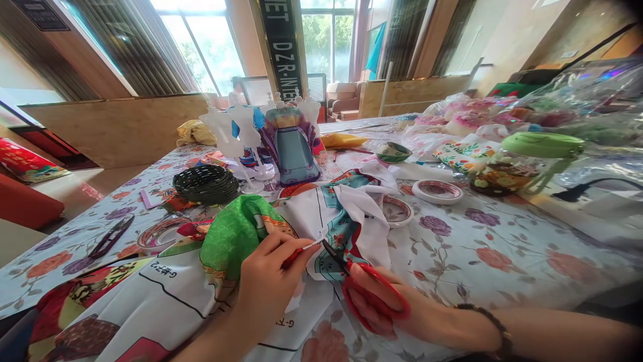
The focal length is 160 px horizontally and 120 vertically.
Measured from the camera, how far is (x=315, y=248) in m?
0.197

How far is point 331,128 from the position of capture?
101.6 centimetres

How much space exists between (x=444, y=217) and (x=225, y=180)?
452 millimetres

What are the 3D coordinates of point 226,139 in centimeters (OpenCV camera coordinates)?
(-17.7, -11.6, 32.0)

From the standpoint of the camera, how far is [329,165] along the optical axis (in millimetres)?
539

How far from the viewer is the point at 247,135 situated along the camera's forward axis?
1.257 feet

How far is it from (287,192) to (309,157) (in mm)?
128

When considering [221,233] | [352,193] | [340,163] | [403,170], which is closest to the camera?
[221,233]

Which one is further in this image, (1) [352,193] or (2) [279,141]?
(2) [279,141]

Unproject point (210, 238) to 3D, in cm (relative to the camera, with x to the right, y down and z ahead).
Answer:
(-13.2, 9.1, 20.1)

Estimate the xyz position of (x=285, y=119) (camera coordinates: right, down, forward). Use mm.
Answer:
(-58, -162, 308)

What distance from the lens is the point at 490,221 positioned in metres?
0.291

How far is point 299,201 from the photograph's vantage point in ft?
1.017

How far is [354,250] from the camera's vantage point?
0.788ft

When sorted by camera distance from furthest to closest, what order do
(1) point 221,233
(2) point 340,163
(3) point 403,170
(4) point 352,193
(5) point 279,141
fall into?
(2) point 340,163 > (3) point 403,170 > (5) point 279,141 > (4) point 352,193 > (1) point 221,233

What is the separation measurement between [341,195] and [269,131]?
224 mm

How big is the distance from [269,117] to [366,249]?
13.98 inches

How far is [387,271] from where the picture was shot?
0.178 metres

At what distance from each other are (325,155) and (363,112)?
8.147 feet

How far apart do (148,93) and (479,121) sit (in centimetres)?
289.2

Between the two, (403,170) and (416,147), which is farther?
(416,147)

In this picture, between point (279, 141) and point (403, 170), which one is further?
point (403, 170)

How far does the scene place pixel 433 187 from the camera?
0.392m
